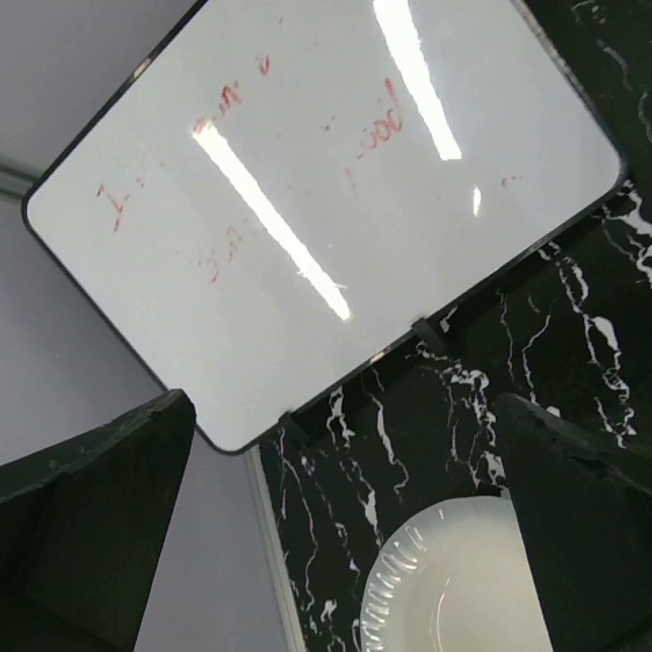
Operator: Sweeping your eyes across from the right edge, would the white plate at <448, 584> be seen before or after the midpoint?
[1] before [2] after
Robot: 1
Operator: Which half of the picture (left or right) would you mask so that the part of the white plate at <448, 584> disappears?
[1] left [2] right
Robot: 2
